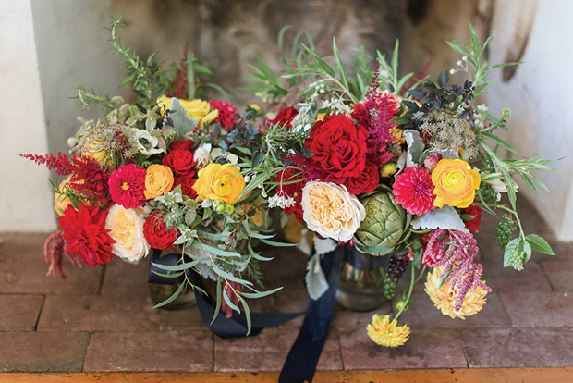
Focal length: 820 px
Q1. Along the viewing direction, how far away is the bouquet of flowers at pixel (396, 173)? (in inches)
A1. It's roughly 44.9 inches from the lens.

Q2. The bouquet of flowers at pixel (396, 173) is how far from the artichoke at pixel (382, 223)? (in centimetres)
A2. Close to 7.6 centimetres.

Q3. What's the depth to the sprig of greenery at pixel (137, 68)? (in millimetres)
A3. 1231 millimetres, roughly.

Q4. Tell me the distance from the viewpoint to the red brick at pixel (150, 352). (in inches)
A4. Maybe 49.3 inches.

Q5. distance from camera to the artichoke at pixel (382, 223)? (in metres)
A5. Its depth is about 1.116 metres.

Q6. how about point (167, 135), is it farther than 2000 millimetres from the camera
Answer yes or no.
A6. no

